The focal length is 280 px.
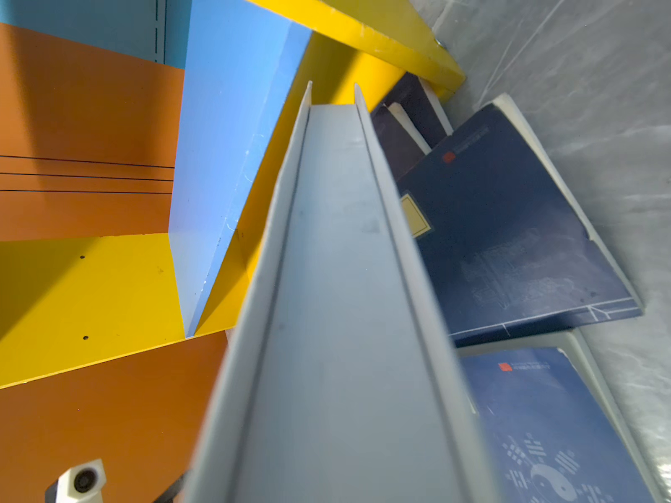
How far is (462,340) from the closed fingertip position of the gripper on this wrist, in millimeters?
164

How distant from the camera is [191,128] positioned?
321 mm

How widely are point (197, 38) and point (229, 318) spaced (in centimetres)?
41.5

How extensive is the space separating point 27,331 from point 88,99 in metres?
0.343

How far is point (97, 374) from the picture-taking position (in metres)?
0.677

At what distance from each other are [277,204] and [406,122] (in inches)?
6.26

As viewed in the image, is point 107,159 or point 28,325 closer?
point 28,325

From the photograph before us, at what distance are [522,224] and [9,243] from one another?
65.5cm

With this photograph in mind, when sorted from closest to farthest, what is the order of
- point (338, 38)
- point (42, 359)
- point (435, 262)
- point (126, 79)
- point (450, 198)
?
point (338, 38) < point (450, 198) < point (435, 262) < point (42, 359) < point (126, 79)

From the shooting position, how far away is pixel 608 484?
0.527 ft

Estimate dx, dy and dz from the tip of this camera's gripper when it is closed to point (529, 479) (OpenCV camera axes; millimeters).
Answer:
(47, 2, -28)

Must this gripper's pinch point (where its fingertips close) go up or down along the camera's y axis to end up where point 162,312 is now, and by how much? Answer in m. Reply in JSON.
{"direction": "down", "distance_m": 0.049}

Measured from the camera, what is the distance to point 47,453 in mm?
586

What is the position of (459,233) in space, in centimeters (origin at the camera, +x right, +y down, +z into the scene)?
(8.5, -1.2, 19.5)

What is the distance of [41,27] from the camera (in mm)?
372

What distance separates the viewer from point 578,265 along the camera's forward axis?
0.155 meters

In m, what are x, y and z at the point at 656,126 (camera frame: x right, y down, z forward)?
(0.160, -0.058, 0.139)

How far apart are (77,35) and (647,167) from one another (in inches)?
24.80

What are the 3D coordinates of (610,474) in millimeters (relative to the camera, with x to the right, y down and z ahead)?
(152, 115, 159)

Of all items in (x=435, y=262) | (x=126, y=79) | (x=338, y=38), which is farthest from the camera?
(x=126, y=79)

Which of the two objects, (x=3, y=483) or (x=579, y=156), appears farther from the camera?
(x=3, y=483)

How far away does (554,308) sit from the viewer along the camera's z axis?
0.172 meters

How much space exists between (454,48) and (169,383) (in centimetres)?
87.0

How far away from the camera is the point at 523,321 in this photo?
188 mm

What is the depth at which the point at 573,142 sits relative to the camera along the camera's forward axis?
165 mm

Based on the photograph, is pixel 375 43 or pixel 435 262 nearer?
pixel 375 43

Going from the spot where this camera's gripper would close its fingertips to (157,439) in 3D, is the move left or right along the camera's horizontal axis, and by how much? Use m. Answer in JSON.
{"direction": "left", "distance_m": 0.045}
